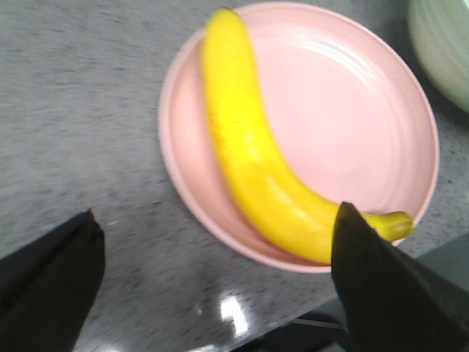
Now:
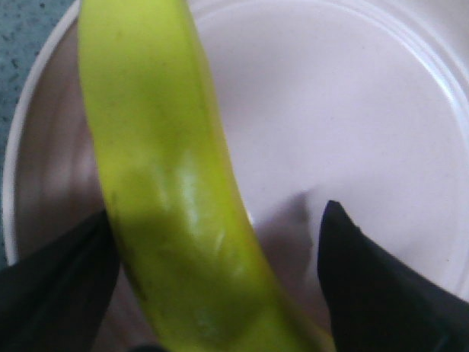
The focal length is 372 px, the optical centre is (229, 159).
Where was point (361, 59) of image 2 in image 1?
[325, 72]
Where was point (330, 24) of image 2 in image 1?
[308, 54]
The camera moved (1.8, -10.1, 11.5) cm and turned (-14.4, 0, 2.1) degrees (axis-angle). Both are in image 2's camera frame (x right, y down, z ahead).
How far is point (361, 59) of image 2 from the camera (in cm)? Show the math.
In image 1: (325, 72)
Lens distortion: small
With the camera's turn undone = (325, 72) rotated by (14.4, 0, -2.1) degrees = (329, -39)
Parallax in y = -39 − 59 = -98 px
Pixels from centre = -39 − 159 = -198 px
Depth = (focal length × move down − pixels from centre × move ahead) ÷ parallax = (372 × (-10.1) − (-198) × 11.5) ÷ (-98) = (-3757.2 − (-2277)) ÷ (-98) = -1480.2 ÷ (-98) = 15.1 cm
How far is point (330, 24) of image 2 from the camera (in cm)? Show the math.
In image 1: (308, 54)
Lens distortion: small
With the camera's turn undone = (308, 54) rotated by (14.4, 0, -2.1) degrees = (311, -61)
Parallax in y = -61 − 24 = -85 px
Pixels from centre = -61 − 159 = -220 px
Depth = (focal length × move down − pixels from centre × move ahead) ÷ parallax = (372 × (-10.1) − (-220) × 11.5) ÷ (-85) = (-3757.2 − (-2530)) ÷ (-85) = -1227.2 ÷ (-85) = 14.4 cm
